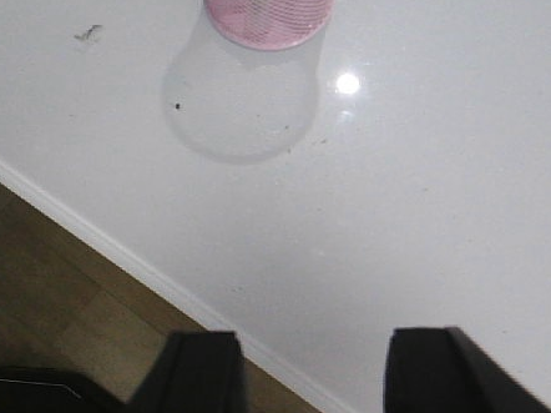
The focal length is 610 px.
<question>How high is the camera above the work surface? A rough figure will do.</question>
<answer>32 cm</answer>
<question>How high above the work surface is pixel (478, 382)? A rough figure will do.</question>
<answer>23 cm</answer>
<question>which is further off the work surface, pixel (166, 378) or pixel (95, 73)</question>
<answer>Pixel (166, 378)</answer>
